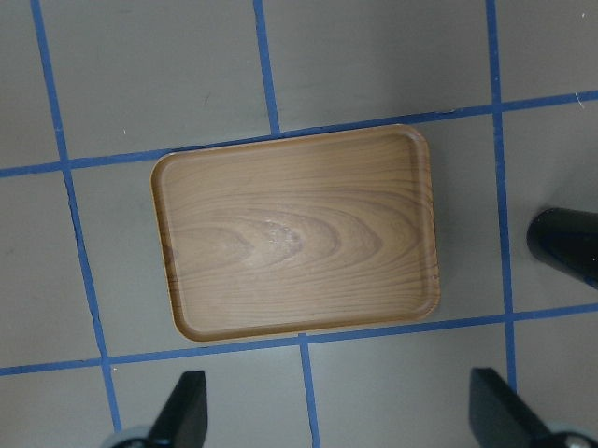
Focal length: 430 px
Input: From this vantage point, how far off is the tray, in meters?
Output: I'd say 0.492 m.
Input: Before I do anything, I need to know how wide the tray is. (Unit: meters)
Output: That'd be about 0.309 m.
